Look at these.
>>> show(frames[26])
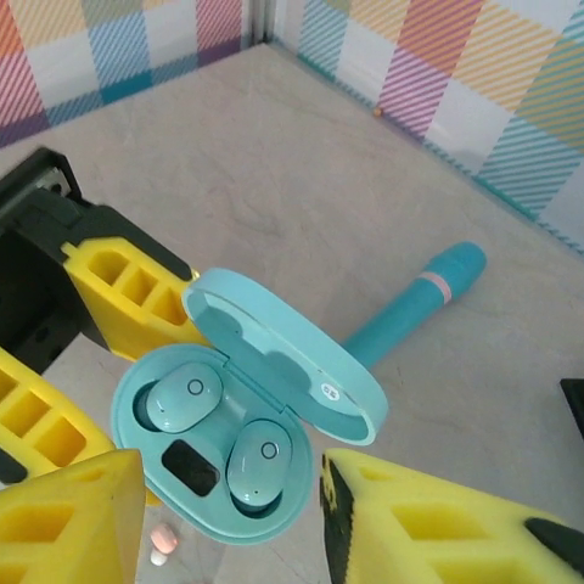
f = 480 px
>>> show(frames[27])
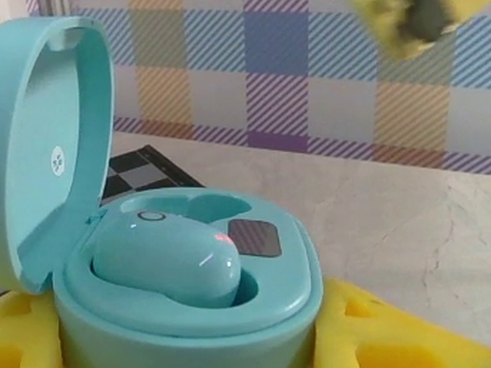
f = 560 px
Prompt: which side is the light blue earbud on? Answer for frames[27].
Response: left

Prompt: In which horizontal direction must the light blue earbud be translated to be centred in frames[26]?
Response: right

